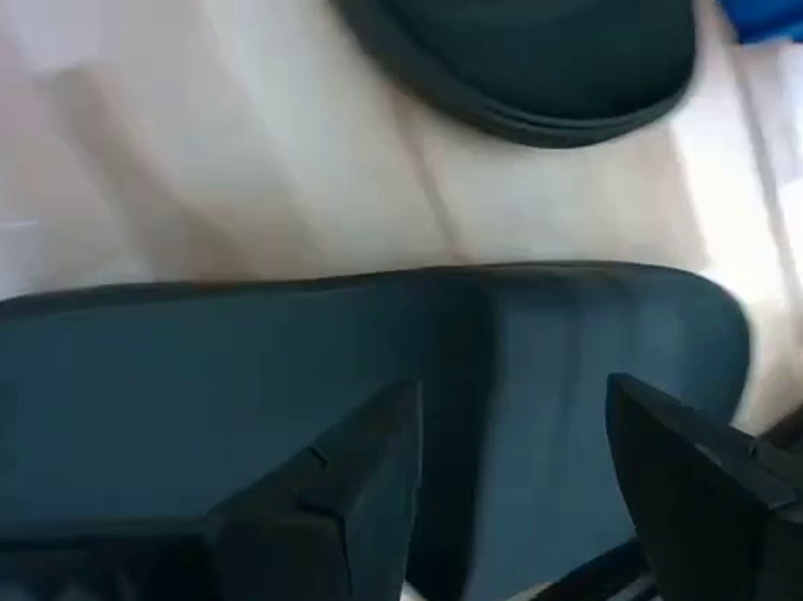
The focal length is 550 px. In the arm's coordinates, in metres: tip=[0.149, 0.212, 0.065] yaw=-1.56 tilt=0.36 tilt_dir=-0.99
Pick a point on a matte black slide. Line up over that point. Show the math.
Matte black slide: at (132, 395)
Going straight down, the gripper lands at: (472, 350)
Error right in the picture: about -0.082 m
Error up in the picture: about -0.008 m
Picture right, in the arm's axes = (cos(yaw), sin(yaw)) = (cos(-1.56), sin(-1.56)) = (0.011, -1.000)
Picture up, in the arm's axes = (-sin(yaw), cos(yaw)) = (1.000, 0.011)
Move = error right * picture right + error up * picture up = -0.082 * (0.011, -1.000) + (-0.008) * (1.000, 0.011) = (-0.009, 0.082) m
Goal = tip + move = (0.149, 0.212) + (-0.009, 0.082) = (0.140, 0.294) m
Length of the move = sqrt((-0.009)^2 + 0.082^2) = 0.082 m
Lined up before moving (within 0.02 m)? 0.082 >= 0.02, so no
